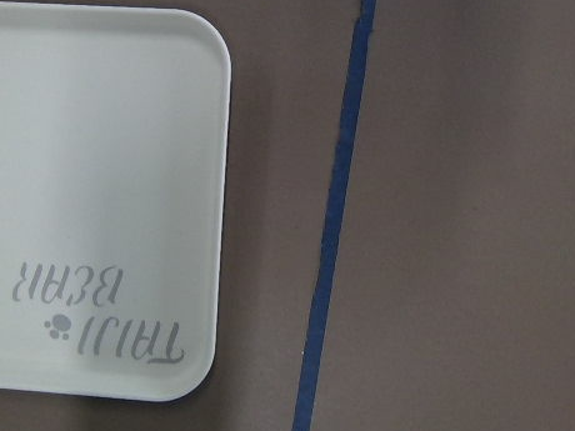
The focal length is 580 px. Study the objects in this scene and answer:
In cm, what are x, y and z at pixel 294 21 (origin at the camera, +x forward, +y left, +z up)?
(32.8, -0.4, 11.2)

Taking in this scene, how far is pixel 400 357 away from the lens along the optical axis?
0.342 m

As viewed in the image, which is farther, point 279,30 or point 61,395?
point 61,395

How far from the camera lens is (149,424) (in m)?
0.350

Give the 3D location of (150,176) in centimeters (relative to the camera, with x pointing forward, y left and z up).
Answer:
(33.7, 8.0, 2.3)

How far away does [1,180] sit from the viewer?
0.340 meters

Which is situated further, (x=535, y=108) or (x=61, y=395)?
(x=61, y=395)

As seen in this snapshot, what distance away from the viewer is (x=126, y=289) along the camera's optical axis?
343 mm

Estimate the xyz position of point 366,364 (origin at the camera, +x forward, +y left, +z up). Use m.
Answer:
(0.343, -0.046, -0.087)

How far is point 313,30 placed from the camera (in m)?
0.328

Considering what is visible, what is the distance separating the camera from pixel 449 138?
331 mm

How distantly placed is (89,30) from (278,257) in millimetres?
172

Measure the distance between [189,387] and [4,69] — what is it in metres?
0.217

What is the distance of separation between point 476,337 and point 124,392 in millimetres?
208

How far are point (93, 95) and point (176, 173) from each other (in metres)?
0.067

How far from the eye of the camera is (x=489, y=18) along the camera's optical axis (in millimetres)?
324

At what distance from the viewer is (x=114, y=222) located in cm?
34.0

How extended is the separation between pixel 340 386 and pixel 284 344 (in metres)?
0.041

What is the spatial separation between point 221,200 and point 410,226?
0.110 m

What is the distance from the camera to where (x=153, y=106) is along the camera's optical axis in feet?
1.093
